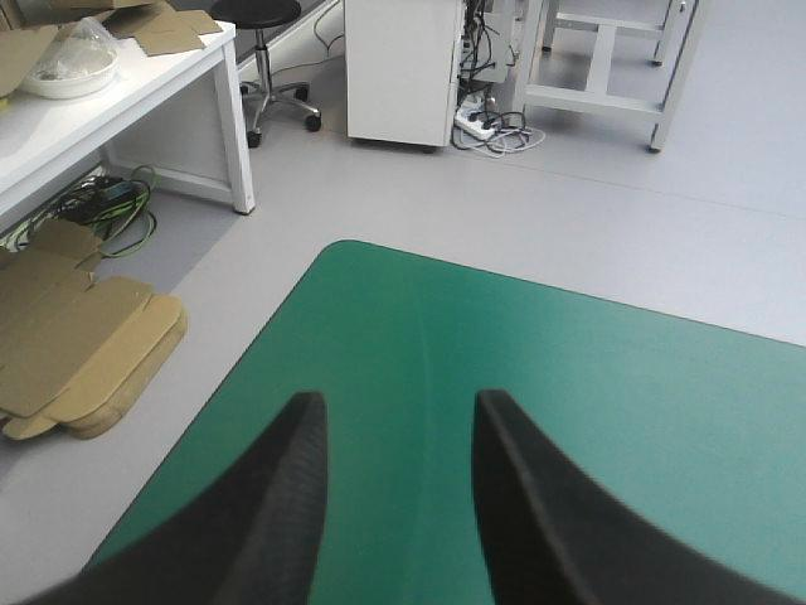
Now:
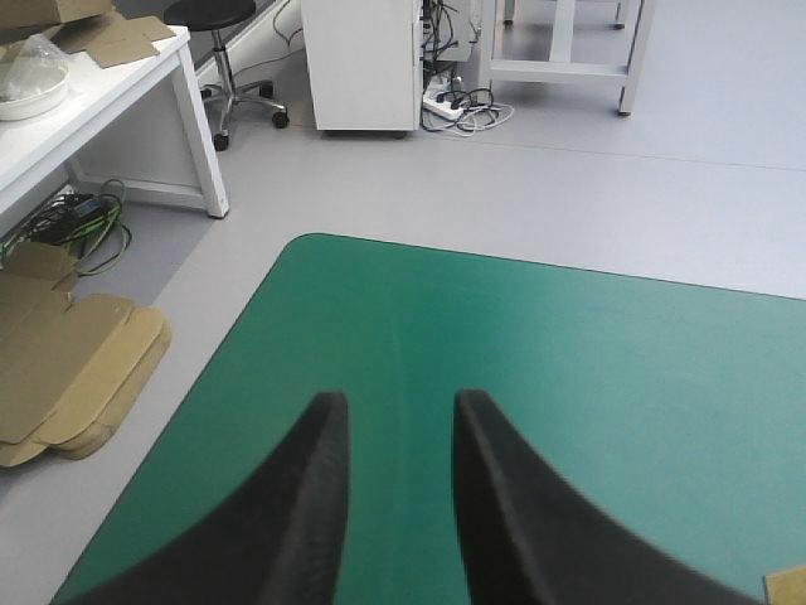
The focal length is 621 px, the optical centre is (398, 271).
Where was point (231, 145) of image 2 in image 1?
[262, 143]
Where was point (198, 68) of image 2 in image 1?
[238, 65]
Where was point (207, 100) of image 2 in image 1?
[244, 96]
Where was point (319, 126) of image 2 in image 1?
[350, 133]
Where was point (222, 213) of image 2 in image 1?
[247, 209]
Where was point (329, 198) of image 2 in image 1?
[354, 205]
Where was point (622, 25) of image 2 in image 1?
[660, 63]
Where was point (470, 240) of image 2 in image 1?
[491, 260]
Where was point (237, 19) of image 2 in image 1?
[281, 20]
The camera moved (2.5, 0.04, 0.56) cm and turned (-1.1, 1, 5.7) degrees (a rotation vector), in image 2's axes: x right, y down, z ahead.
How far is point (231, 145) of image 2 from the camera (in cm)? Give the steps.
Same point in image 1: (262, 143)
Lens distortion: small
Without the rotation = (262, 143) rotated by (1.1, -1, -5.7) degrees = (237, 145)
Shift in x = 237 - 231 = 6 px, too small to triangulate
Estimated depth ≈ 261.0 cm
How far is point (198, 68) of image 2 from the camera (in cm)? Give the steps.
Same point in image 1: (238, 65)
Lens distortion: small
Without the rotation = (238, 65) rotated by (1.1, -1, -5.7) degrees = (205, 68)
Shift in x = 205 - 198 = 7 px, too small to triangulate
Estimated depth ≈ 301.1 cm
